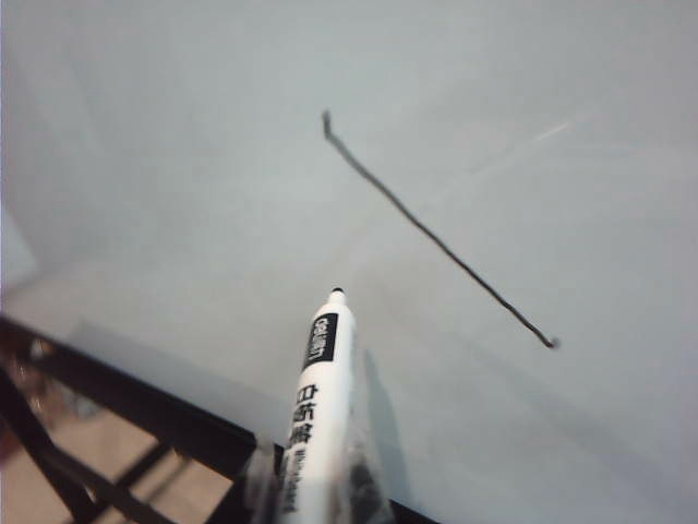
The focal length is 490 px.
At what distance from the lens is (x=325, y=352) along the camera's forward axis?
0.14 m

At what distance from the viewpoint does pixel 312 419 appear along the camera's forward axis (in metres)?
0.12

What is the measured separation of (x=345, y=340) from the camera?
149mm
